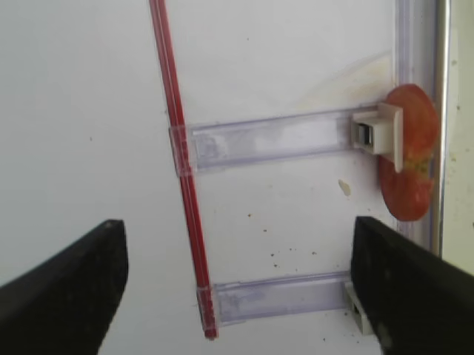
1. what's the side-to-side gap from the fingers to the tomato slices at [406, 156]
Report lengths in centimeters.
Should be 10.5 cm to the right.
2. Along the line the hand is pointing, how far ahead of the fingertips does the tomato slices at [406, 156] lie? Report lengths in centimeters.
About 10.8 cm along the axis.
